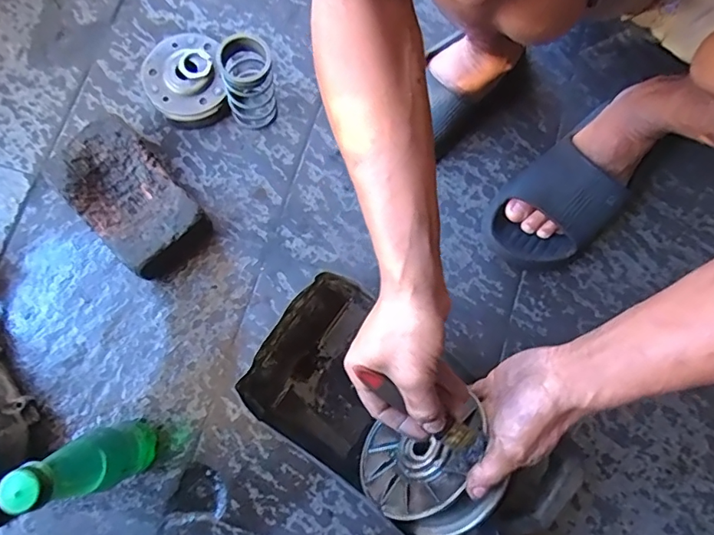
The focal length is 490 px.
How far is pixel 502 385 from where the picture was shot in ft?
1.459

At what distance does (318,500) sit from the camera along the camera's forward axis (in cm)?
53.8

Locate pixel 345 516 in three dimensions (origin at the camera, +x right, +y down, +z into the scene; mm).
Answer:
(-13, 270, 536)

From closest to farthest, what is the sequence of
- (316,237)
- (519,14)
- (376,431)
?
(519,14), (376,431), (316,237)

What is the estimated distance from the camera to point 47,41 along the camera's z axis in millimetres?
611

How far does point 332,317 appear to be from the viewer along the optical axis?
568 millimetres

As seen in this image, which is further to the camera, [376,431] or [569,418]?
[376,431]

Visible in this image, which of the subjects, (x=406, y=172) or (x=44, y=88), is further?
(x=44, y=88)

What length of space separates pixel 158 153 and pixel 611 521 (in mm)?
669

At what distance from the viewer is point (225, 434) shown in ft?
1.781

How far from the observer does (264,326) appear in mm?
572

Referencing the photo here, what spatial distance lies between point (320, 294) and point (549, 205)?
0.280 meters

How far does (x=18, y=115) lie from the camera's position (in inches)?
23.28

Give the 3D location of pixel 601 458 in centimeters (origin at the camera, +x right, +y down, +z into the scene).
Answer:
(27.4, 21.5, 57.5)

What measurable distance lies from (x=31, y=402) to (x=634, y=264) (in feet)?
2.354

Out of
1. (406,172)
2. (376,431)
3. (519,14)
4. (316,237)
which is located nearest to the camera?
(519,14)

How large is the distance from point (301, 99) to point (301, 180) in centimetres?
10.9

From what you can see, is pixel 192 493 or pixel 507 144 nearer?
pixel 192 493

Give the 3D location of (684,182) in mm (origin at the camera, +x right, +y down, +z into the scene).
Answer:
(406, -107, 644)

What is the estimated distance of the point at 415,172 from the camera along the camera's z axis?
376 mm

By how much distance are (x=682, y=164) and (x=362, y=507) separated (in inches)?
22.33

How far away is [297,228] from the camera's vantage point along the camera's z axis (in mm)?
594

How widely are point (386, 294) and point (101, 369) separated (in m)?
0.363
